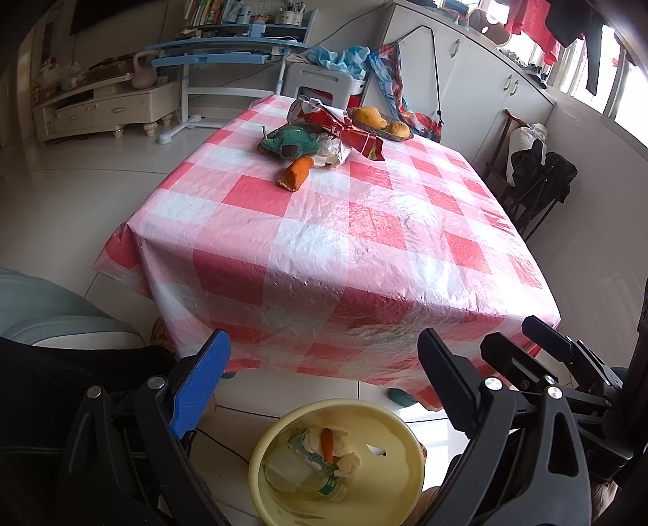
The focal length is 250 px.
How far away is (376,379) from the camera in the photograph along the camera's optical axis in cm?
35.7

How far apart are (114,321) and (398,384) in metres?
0.499

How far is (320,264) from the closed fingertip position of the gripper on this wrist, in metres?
0.058

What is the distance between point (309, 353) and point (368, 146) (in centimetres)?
25.7

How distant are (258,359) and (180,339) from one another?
0.383ft

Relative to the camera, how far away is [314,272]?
17.4cm

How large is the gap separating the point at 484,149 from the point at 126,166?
2008 millimetres

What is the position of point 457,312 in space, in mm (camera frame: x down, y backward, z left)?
(42, -187, -114)

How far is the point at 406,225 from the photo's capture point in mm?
243

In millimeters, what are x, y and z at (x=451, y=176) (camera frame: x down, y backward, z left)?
(-159, -396, -237)

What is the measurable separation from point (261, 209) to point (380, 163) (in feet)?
0.711

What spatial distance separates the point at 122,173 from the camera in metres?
0.828

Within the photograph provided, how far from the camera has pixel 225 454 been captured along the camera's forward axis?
361 millimetres

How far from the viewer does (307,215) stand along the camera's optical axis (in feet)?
0.702

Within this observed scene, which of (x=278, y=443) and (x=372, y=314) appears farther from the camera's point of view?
(x=278, y=443)

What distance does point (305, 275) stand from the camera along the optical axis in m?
0.173

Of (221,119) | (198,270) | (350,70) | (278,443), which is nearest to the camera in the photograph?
(198,270)

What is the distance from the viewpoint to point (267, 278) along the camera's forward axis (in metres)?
0.173

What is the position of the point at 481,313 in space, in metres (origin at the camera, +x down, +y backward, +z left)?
(0.046, -0.189, -0.144)

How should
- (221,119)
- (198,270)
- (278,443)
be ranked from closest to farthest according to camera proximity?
(198,270) → (278,443) → (221,119)

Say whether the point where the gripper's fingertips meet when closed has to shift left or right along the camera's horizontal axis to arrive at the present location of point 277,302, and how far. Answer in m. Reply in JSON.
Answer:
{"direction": "left", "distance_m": 0.035}

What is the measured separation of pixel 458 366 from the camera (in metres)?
0.077

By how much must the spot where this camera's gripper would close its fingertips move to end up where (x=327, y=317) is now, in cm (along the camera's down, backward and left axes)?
(1.0, -7.3, -0.4)

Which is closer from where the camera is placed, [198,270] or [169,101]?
[198,270]

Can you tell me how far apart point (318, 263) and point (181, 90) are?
1567 mm

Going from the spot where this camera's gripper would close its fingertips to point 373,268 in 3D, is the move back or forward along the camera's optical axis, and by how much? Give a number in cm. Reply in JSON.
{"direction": "forward", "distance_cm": 5.9}

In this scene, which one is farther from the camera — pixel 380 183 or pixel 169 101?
pixel 169 101
